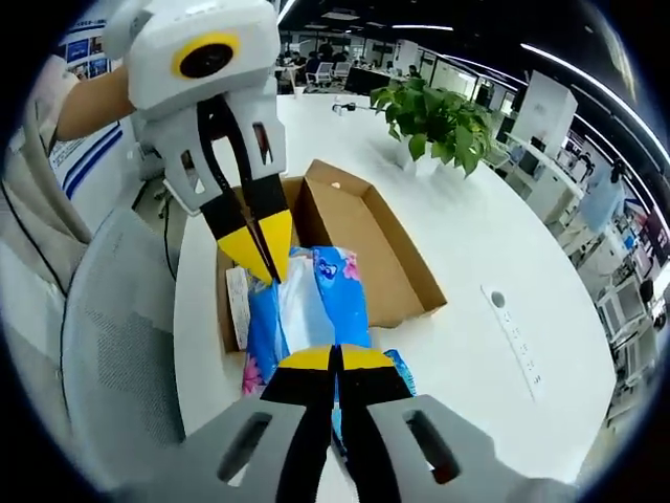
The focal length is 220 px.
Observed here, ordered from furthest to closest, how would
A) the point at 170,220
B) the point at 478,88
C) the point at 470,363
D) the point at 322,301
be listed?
1. the point at 478,88
2. the point at 170,220
3. the point at 470,363
4. the point at 322,301

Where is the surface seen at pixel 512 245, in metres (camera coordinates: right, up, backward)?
(0.496, 0.005, -0.476)

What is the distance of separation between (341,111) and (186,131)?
108.2cm

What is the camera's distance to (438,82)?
423.7 cm

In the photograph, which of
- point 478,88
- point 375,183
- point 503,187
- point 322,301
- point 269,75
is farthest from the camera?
point 478,88

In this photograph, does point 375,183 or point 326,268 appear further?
point 375,183

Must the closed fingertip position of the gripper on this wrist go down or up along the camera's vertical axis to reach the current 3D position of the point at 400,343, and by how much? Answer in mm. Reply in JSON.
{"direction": "down", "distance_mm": 88}

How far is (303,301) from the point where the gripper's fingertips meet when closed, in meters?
0.04

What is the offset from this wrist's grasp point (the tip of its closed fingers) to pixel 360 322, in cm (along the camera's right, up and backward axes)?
(0.6, 0.3, -1.9)

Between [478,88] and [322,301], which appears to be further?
[478,88]

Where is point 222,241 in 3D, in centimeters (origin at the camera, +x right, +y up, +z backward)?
(-6.5, 0.3, -11.4)

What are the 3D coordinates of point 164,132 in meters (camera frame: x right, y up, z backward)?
(-0.093, 0.062, -0.080)

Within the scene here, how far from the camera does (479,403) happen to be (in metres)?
0.23

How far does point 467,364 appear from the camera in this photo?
0.907 feet

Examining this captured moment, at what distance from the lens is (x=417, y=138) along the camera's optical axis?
45.9 centimetres

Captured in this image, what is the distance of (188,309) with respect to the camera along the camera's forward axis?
0.956 feet

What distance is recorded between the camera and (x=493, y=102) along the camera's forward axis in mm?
3559

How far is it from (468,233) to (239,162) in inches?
20.96

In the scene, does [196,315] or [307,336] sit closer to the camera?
[307,336]

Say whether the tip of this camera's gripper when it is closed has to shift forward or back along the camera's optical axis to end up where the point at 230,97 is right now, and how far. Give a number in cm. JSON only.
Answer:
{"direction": "back", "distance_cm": 3.5}

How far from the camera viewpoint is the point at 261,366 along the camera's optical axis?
119 millimetres

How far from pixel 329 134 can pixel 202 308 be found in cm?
73.3

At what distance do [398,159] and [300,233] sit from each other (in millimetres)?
437

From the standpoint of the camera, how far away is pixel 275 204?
12.4 centimetres

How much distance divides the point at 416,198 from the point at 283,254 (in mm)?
493

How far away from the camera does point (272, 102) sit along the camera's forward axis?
0.10 meters

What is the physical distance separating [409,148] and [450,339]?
17.02 inches
